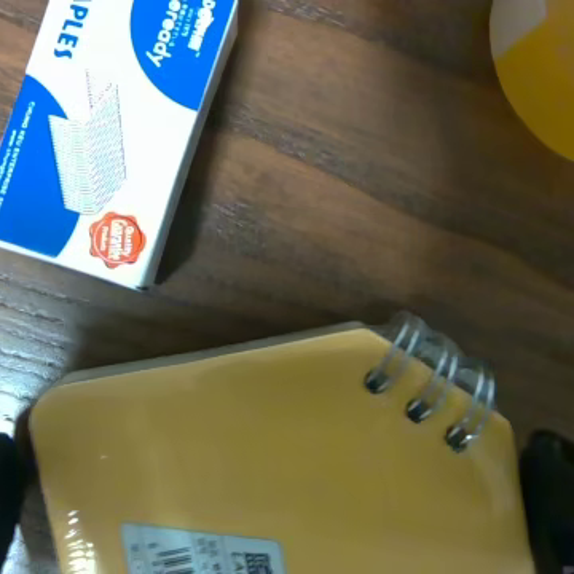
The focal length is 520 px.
(1) Which side of the box near (128, 56) would you tap to send it away from the middle of the picture, left or right?
Solution: Right
(2) Splitting the photo down the middle, which half would be safe to throw away if the box near (128, 56) is needed, right or left?
Solution: Right
